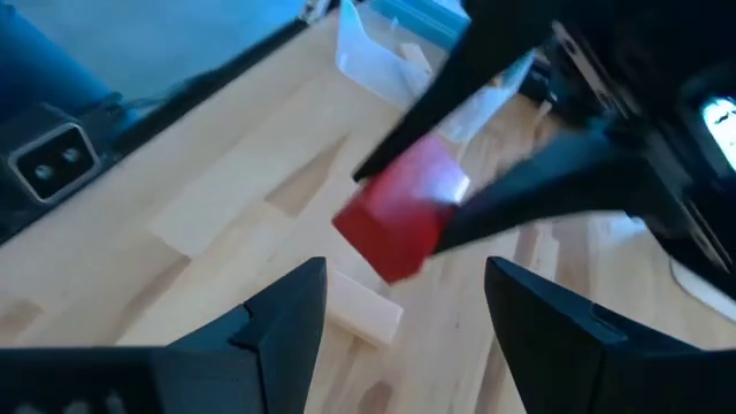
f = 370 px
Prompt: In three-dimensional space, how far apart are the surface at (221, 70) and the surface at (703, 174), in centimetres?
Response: Close to 37.9 centimetres.

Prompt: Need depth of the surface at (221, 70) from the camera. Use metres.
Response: 0.367 metres from the camera.

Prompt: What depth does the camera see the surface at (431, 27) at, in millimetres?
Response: I'd say 485 millimetres.

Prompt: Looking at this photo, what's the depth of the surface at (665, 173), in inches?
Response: Roughly 4.5 inches from the viewpoint.

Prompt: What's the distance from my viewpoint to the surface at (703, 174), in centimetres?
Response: It's 11.4 centimetres away.

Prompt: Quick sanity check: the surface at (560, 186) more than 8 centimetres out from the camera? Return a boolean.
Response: True

